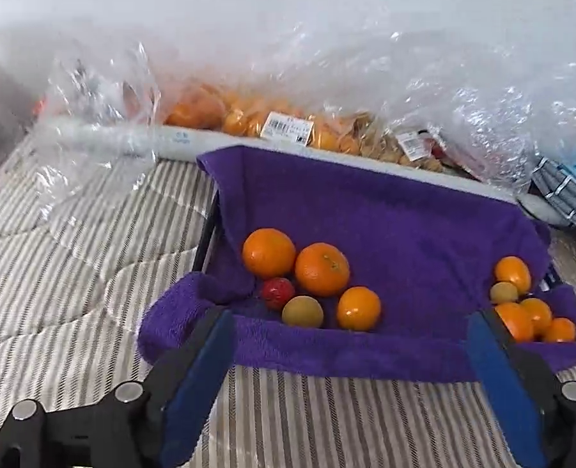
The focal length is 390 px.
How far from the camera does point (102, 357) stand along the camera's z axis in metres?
0.229

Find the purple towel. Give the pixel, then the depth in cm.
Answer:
[396,226], 37.8 cm

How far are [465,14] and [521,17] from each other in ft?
0.335

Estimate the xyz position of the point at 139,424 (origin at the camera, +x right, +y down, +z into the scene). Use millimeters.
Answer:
(-31, 39, 69)

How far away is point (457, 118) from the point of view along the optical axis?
45.7 cm

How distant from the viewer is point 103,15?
43.3 centimetres

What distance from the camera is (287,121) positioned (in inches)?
17.83

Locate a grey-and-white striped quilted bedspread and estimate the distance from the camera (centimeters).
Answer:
(40, 278), 26.2 centimeters

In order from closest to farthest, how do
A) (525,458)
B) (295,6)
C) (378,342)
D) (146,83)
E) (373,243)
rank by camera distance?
(525,458) < (378,342) < (146,83) < (373,243) < (295,6)

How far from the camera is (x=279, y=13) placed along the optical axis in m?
0.446

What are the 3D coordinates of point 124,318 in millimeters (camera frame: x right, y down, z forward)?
(-117, 60, 257)

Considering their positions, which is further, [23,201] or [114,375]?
[23,201]

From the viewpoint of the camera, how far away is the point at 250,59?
0.466 metres

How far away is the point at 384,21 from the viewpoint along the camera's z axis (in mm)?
453

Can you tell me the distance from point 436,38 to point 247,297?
0.422m

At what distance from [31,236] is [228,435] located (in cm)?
23.1

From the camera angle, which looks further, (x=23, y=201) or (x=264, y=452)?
(x=23, y=201)

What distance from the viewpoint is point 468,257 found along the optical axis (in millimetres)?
353

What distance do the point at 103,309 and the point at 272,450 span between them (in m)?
0.150
